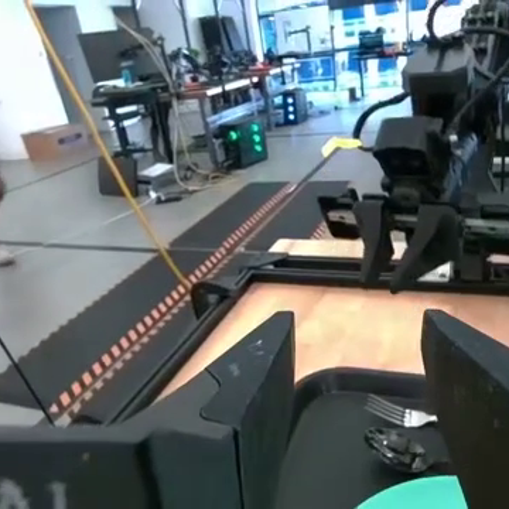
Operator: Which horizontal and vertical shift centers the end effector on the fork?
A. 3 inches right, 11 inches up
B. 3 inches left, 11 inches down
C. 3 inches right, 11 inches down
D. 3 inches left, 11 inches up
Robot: C. 3 inches right, 11 inches down
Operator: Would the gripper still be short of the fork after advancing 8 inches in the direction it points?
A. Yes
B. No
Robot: A. Yes
